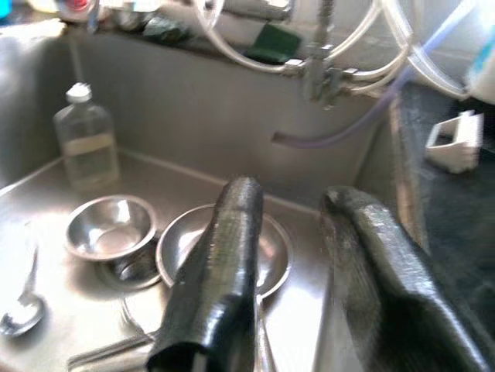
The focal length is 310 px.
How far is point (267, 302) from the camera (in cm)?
39.6
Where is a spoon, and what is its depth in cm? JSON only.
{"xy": [25, 314], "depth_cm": 33.8}
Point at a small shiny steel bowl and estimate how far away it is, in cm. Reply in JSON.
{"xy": [109, 228], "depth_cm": 45.8}
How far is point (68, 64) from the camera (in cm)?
53.2
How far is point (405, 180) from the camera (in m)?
0.232
